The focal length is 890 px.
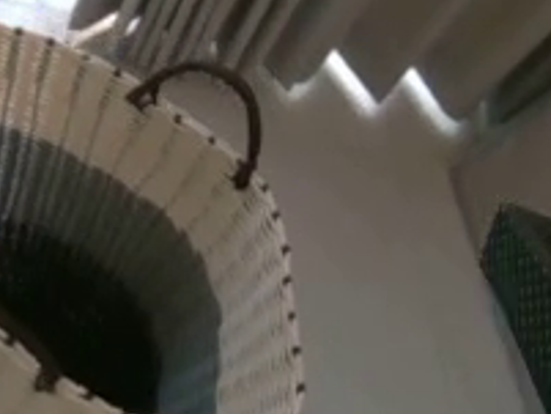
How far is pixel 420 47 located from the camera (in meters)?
1.50

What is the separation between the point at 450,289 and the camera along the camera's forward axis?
150.2cm

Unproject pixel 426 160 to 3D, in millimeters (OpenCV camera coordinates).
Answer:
(246, -78, 1608)

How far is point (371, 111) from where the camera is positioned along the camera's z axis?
159.7 cm

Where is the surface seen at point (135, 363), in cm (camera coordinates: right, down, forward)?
(-16.1, 18.0, 100.9)

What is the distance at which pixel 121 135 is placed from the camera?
35.74 inches

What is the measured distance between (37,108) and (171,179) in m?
0.16

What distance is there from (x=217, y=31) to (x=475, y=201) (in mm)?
534

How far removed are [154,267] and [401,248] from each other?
59.1 cm

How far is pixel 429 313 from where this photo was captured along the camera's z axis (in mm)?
1452

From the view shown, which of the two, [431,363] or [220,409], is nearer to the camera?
[220,409]

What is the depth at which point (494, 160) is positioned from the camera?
158.3 cm

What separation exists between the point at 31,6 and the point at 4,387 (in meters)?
0.81

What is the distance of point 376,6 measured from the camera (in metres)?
1.47

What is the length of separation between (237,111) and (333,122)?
177mm

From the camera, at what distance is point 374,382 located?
1339 mm

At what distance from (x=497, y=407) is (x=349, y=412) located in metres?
0.26

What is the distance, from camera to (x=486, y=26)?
1508mm

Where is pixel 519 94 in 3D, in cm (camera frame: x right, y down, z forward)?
(38.2, -18.0, 156.3)

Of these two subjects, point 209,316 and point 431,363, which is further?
point 431,363
